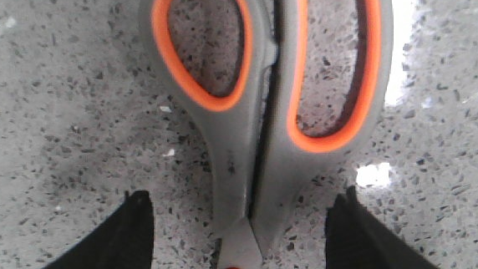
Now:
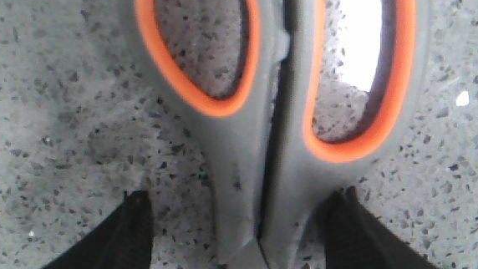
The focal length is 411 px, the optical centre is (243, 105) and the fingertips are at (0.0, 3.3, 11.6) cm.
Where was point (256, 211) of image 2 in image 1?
[248, 193]
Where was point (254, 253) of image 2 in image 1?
[245, 230]
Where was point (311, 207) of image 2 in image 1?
[294, 191]
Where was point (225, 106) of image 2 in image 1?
[223, 103]
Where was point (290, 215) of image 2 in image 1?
[276, 197]
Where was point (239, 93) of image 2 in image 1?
[235, 92]
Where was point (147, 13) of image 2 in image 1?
[161, 24]
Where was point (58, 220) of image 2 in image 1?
[81, 196]
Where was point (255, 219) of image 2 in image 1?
[246, 199]
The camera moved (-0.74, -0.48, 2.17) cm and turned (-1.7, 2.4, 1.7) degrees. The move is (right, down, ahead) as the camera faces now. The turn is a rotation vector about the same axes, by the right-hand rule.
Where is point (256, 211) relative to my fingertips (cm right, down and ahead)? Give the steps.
Same point in image 1: (248, 193)
Lens distortion: small
With the camera's turn undone = (248, 193) rotated by (1.7, -2.4, -1.7) degrees = (233, 180)
Disparity in y = 180 - 211 = -31 px
Pixels from centre = 180 - 105 = 75 px
Depth = (focal length × move down - pixels from centre × move ahead) / disparity = (411 × (-0.48) - 75 × 2.17) / (-31) = (-197.28 - 162.75) / (-31) = -360.03 / (-31) = 11.6 cm
Right of the camera = (x - centre x) × depth / focal length = (256 - 243) × 11.6 / 411 = 0.4 cm
Down from the camera = (y - centre y) × depth / focal length = (211 - 105) × 11.6 / 411 = 3.0 cm
Offset = (right, down, depth) - fingertips = (0.4, 3.0, 11.6) - (0.0, 3.3, 11.6) = (0.4, -0.3, 0.0) cm
Between the fingers? yes
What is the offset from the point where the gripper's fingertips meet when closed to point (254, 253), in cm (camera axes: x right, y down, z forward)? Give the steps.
Same point in image 1: (245, 230)
Lens distortion: small
With the camera's turn undone = (245, 230) rotated by (1.7, -2.4, -1.7) degrees = (231, 217)
Disparity in y = 217 - 253 = -36 px
Pixels from centre = 217 - 105 = 112 px
Depth = (focal length × move down - pixels from centre × move ahead) / disparity = (411 × (-0.48) - 112 × 2.17) / (-36) = (-197.28 - 243.04) / (-36) = -440.32 / (-36) = 12.2 cm
Right of the camera = (x - centre x) × depth / focal length = (254 - 243) × 12.2 / 411 = 0.3 cm
Down from the camera = (y - centre y) × depth / focal length = (253 - 105) × 12.2 / 411 = 4.4 cm
Offset = (right, down, depth) - fingertips = (0.3, 4.4, 12.2) - (0.0, 3.3, 11.6) = (0.3, 1.1, 0.6) cm
Between the fingers? maybe
